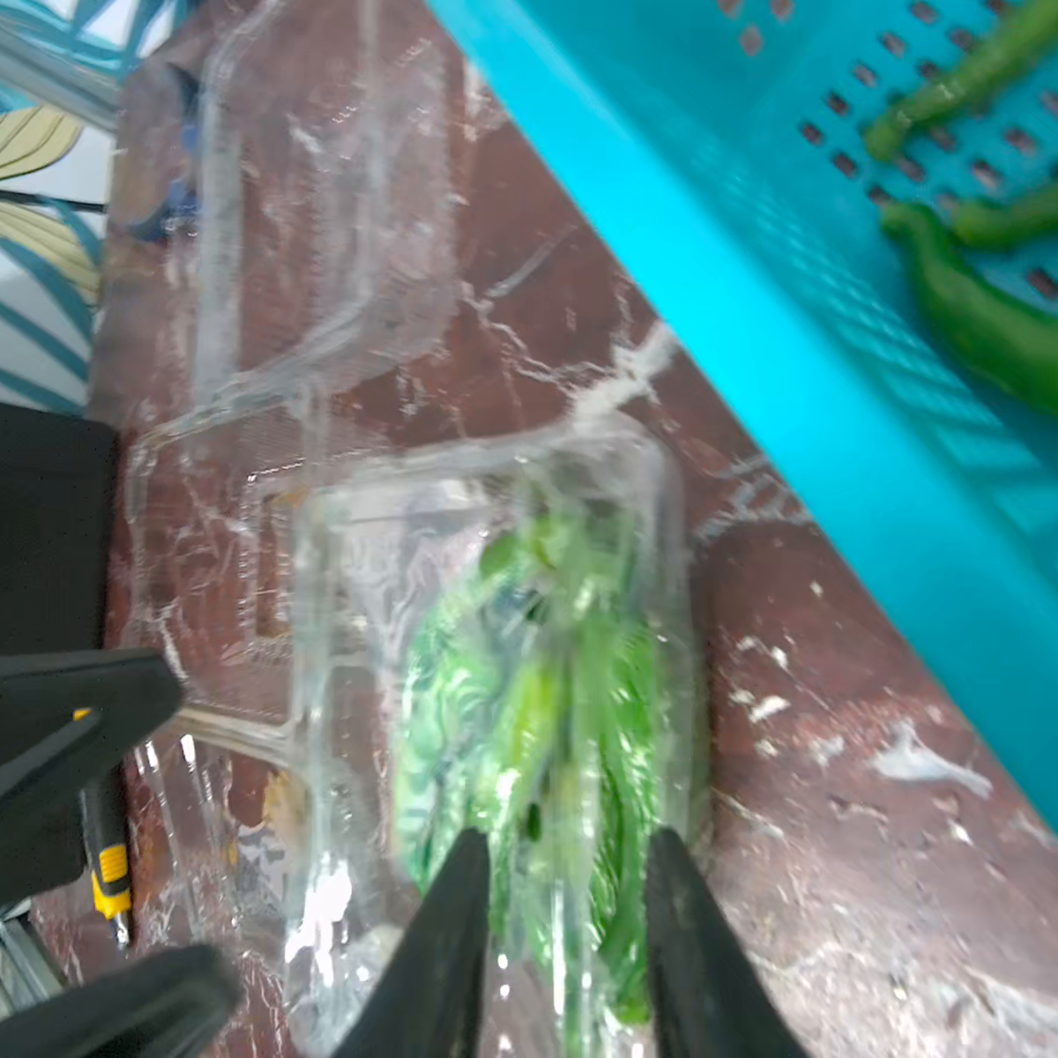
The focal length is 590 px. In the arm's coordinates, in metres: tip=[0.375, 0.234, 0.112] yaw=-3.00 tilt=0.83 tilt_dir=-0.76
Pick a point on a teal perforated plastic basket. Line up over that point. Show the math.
Teal perforated plastic basket: pixel (950, 490)
Going straight down, the gripper lands at: (756, 752)
Error right in the picture ≈ 0.055 m
Error up in the picture ≈ 0.049 m
Picture right, in the arm's axes = (cos(yaw), sin(yaw)) = (cos(-3.00), sin(-3.00)) = (-0.990, -0.141)
Picture up, in the arm's axes = (-sin(yaw), cos(yaw)) = (0.141, -0.990)
Move = error right × picture right + error up × picture up = 0.055 × (-0.990, -0.141) + 0.049 × (0.141, -0.990) = (-0.048, -0.056) m
Goal = tip + move = (0.375, 0.234) + (-0.048, -0.056) = (0.327, 0.178) m
Length of the move = √((-0.048)² + (-0.056)²) = 0.074 m
Lined up before moving (within 0.02 m)? 0.074 ≥ 0.02, so no
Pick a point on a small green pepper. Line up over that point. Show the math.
Small green pepper: pixel (1027, 34)
Going straight down, the gripper lands at: (756, 752)
Error right in the picture ≈ 0.079 m
Error up in the picture ≈ 0.169 m
Picture right, in the arm's axes = (cos(yaw), sin(yaw)) = (cos(-3.00), sin(-3.00)) = (-0.990, -0.141)
Picture up, in the arm's axes = (-sin(yaw), cos(yaw)) = (0.141, -0.990)
Move = error right × picture right + error up × picture up = 0.079 × (-0.990, -0.141) + 0.169 × (0.141, -0.990) = (-0.054, -0.178) m
Goal = tip + move = (0.375, 0.234) + (-0.054, -0.178) = (0.321, 0.056) m
Length of the move = √((-0.054)² + (-0.178)²) = 0.186 m
Lined up before moving (within 0.02 m)? 0.186 ≥ 0.02, so no
